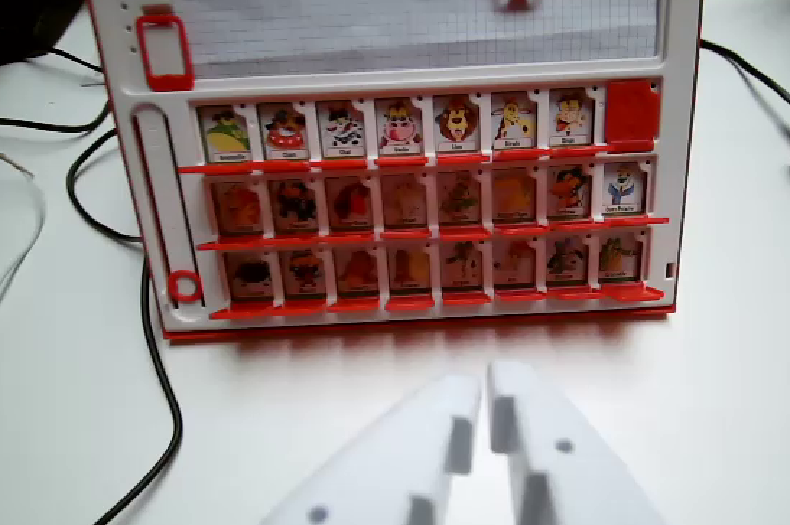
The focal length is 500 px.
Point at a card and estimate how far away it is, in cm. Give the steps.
Pixel: (283, 123)
Edge pixels: (263, 133), (305, 129)
Size in pixels = sqrt((305 - 263)^2 + (133 - 129)^2) = 42 px
Actual size ≈ 2.3 cm
Distance = focal length * actual size / size in pixels = 500 * 2.3 / 42 = 27.4 cm
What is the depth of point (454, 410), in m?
0.09
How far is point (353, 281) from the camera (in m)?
0.30
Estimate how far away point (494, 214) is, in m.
0.29
